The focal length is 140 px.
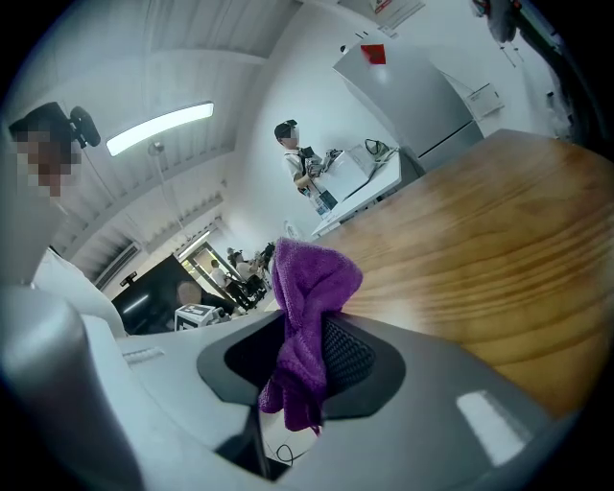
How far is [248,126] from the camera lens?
2039mm

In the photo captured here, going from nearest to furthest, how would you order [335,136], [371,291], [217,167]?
[371,291] < [335,136] < [217,167]

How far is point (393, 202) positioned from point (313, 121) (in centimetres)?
184.0

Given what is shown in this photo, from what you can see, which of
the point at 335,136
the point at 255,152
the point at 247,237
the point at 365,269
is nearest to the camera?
the point at 365,269

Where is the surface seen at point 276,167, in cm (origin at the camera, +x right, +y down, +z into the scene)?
(-49.7, -131.5, 231.7)

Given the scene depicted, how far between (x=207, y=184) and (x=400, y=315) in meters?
4.105

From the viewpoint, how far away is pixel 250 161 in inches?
99.48

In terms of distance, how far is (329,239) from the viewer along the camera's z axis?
0.663 m

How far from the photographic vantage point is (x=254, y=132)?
2.076 metres

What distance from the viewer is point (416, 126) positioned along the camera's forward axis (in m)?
0.658

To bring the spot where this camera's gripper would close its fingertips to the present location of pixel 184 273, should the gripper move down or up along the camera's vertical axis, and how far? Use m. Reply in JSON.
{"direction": "down", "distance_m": 0.349}

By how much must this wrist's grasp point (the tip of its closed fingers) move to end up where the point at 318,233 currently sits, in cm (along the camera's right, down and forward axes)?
(8.8, -11.8, 83.5)

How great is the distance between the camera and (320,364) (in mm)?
83

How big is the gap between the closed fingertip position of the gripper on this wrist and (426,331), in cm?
14.4

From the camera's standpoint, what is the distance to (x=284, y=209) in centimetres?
284.1

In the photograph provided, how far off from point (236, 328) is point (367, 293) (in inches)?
8.90

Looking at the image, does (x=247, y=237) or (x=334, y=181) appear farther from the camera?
(x=247, y=237)

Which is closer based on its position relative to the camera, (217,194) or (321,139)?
(321,139)

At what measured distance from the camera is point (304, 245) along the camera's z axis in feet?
0.346

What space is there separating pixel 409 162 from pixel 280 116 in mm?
1833

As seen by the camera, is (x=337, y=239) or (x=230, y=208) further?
(x=230, y=208)

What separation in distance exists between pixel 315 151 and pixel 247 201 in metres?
2.238

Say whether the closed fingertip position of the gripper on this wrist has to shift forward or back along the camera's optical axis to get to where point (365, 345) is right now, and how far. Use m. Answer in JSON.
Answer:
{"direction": "back", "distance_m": 0.050}

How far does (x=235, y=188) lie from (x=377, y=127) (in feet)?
10.841

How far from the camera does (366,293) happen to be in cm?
23.6

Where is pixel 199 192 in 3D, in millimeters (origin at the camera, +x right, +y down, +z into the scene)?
(-2603, -1252, 2981)

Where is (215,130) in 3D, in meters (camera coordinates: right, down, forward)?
(-1.578, -1.972, 1.918)
